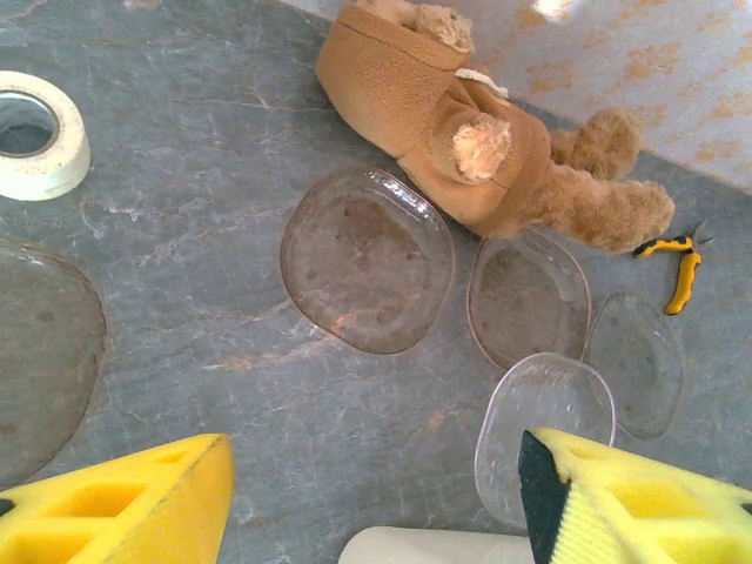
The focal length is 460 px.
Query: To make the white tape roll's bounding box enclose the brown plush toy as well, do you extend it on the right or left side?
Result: right
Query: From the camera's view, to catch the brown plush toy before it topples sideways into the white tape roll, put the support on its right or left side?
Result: left
